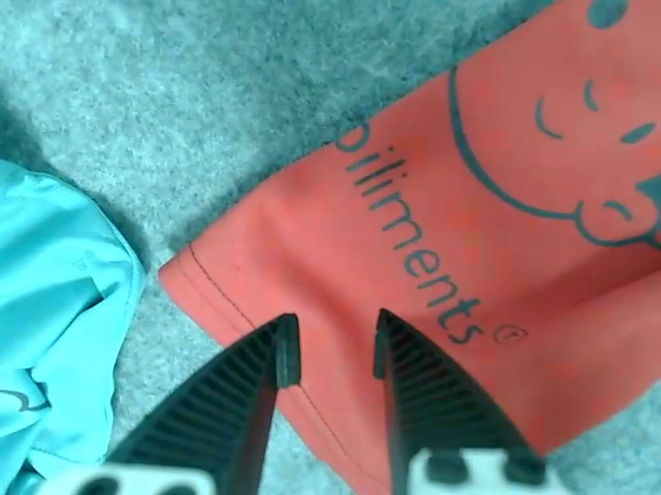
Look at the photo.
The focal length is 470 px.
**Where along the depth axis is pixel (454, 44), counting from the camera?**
0.151 m.

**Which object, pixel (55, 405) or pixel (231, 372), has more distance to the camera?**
Pixel (55, 405) is the more distant one.

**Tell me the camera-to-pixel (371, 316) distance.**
0.177 m or so.

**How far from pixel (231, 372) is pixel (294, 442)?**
Roughly 0.123 m in a straight line.

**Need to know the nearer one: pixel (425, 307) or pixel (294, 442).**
pixel (425, 307)

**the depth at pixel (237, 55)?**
Depth: 0.152 m.

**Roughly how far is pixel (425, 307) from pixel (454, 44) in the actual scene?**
Roughly 0.092 m.

